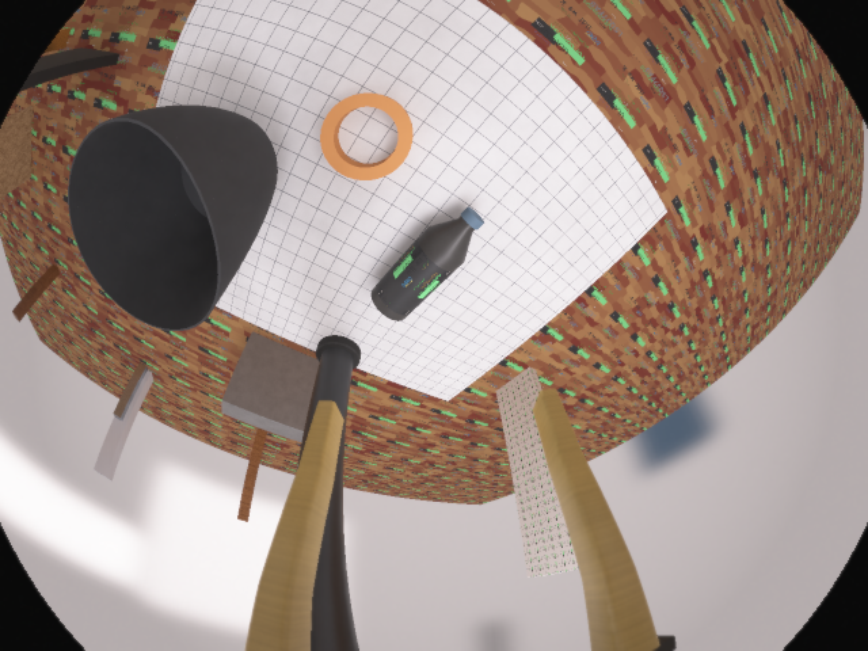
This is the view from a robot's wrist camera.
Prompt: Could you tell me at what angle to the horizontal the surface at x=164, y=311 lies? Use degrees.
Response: 89°.

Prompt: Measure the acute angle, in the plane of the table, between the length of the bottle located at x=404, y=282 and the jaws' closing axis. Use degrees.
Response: 47°.

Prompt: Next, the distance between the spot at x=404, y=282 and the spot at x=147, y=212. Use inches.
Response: 15 in.

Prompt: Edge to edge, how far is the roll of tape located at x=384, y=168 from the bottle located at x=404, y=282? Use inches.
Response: 3 in.

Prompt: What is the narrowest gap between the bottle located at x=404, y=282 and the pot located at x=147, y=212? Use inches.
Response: 7 in.

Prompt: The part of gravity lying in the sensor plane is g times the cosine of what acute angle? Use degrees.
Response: 46°.

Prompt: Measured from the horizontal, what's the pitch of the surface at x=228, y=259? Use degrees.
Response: 89°.

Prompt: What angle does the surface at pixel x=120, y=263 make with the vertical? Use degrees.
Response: 3°.

